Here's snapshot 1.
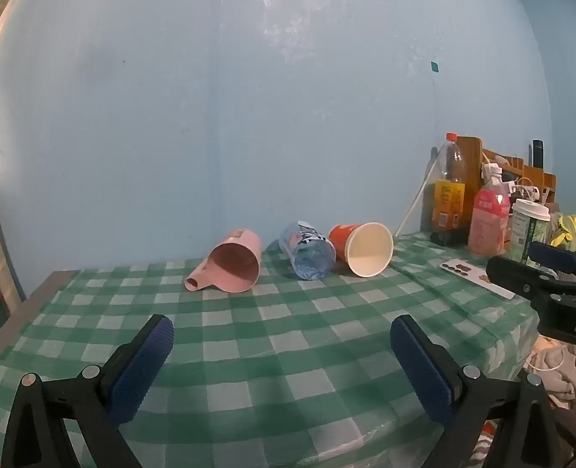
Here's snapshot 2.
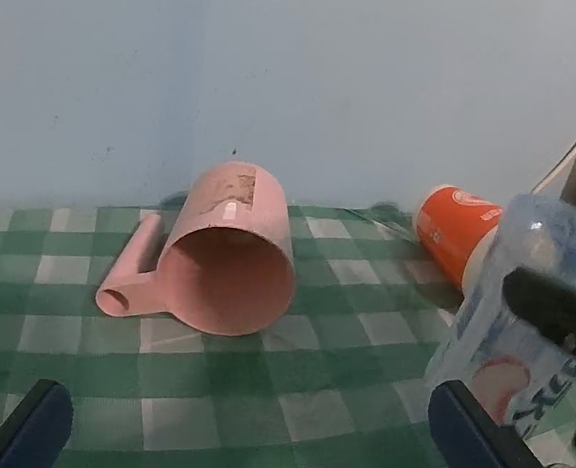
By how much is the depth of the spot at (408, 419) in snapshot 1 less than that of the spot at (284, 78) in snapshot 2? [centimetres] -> 17.9
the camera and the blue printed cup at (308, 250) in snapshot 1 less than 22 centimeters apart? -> No
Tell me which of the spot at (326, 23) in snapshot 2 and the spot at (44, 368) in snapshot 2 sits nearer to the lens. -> spot at (44, 368) in snapshot 2
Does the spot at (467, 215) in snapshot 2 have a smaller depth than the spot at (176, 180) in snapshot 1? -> Yes
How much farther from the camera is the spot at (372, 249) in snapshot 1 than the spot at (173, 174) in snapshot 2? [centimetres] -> 10.0
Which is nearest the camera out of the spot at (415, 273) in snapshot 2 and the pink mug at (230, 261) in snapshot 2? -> pink mug at (230, 261) in snapshot 2
